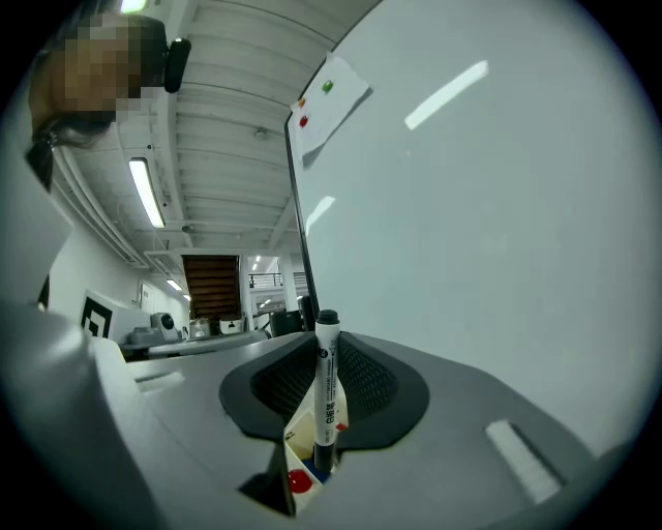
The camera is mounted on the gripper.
### Estimate the camera's range to the surface at 425,245.
0.12 meters.

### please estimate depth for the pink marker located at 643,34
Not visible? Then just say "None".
None

### How far does the surface at 207,288 lie from the point of view of this shot?
2.81 meters.

### How far does the marker located at 327,399 lie from the point of view of this shot? Not visible? Then just say "None".
0.10 meters.

